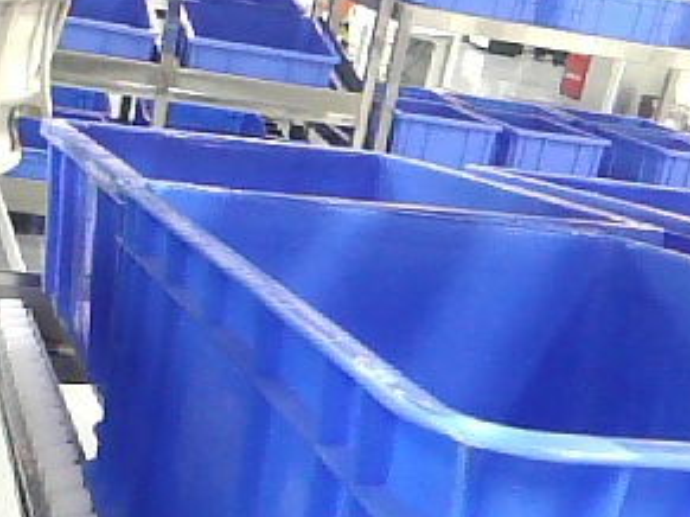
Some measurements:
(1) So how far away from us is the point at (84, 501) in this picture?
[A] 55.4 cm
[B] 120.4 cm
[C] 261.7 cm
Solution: [A] 55.4 cm
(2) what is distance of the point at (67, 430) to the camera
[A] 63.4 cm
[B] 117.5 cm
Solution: [A] 63.4 cm
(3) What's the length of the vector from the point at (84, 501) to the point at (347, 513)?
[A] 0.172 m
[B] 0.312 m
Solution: [B] 0.312 m
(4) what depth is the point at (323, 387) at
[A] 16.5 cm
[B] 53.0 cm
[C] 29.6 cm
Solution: [C] 29.6 cm
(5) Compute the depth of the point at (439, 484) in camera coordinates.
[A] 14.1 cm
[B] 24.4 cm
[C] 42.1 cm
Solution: [B] 24.4 cm
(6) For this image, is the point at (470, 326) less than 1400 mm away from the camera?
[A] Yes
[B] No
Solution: [A] Yes
